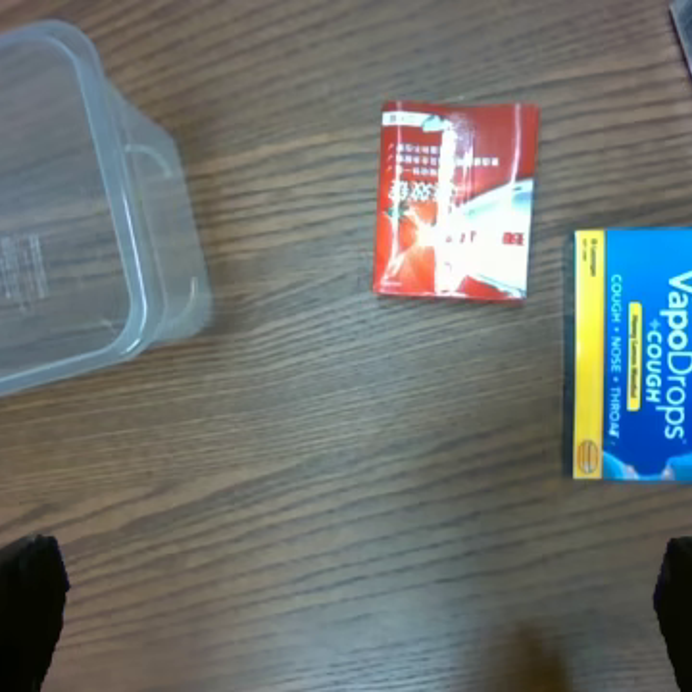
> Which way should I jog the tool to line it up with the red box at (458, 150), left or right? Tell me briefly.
Right!
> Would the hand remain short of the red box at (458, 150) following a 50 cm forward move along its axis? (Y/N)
N
